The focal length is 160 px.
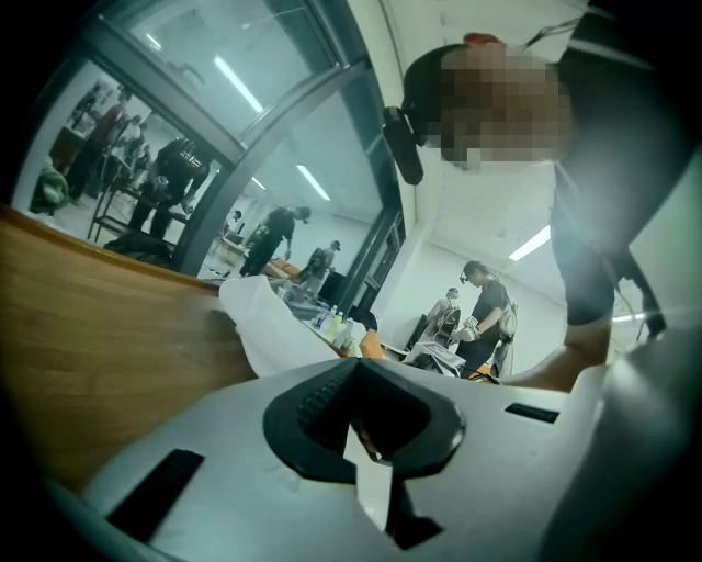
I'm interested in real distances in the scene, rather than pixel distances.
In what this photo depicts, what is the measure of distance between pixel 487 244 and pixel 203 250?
4028 millimetres

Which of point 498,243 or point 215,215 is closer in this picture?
point 215,215

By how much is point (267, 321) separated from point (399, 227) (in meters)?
2.634

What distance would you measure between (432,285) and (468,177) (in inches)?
90.46

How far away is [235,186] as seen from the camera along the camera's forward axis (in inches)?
19.40

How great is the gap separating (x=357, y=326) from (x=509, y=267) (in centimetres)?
376.5

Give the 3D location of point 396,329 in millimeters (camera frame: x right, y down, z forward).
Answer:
(900, 1076, 3467)

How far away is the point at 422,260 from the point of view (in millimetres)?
3724

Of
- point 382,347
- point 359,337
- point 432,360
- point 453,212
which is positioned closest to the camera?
point 432,360

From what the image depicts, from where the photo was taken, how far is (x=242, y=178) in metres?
0.503

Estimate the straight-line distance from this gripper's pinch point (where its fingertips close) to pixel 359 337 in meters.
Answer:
1.318

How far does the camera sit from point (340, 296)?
206.9 cm

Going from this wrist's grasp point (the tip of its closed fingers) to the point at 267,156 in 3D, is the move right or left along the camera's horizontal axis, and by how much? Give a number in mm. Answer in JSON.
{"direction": "left", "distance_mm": 365}

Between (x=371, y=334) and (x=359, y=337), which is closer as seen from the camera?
(x=359, y=337)

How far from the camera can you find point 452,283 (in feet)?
11.120

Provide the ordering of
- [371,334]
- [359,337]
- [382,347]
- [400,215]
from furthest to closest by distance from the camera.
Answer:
1. [400,215]
2. [382,347]
3. [371,334]
4. [359,337]

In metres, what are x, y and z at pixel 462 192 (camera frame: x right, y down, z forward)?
(1.671, -1.371, 2.147)

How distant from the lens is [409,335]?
3.359 m

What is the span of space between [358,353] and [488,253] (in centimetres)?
361.5

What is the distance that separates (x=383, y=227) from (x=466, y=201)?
154.0 cm

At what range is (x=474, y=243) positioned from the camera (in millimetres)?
3030

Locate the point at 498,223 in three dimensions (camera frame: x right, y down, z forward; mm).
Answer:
(2393, -955, 2180)

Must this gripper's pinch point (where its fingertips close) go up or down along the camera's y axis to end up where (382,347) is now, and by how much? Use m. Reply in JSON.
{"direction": "down", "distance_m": 0.746}

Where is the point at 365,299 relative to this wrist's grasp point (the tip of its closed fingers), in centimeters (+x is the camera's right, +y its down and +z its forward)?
(18.4, 28.1, 282.8)

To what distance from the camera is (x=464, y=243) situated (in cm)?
325.2

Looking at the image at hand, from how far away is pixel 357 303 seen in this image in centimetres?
288.9
